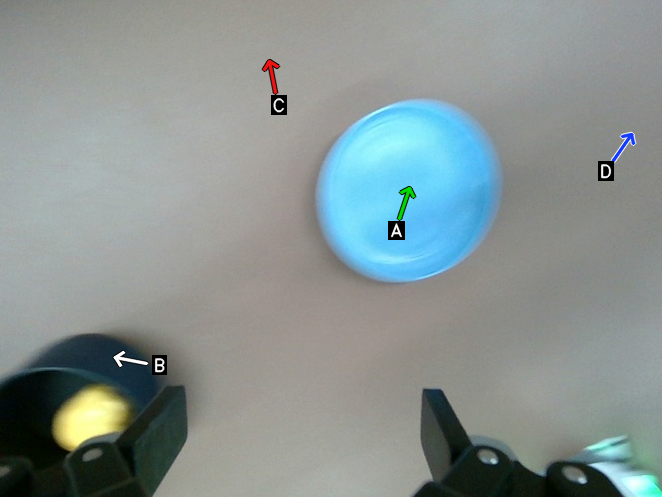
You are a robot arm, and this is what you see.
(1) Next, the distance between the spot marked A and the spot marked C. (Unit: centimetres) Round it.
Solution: 21 cm
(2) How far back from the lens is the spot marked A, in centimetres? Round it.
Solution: 46 cm
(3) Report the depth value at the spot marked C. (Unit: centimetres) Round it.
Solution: 42 cm
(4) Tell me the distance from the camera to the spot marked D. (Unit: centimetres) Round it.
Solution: 48 cm
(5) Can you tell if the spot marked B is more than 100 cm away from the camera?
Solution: no
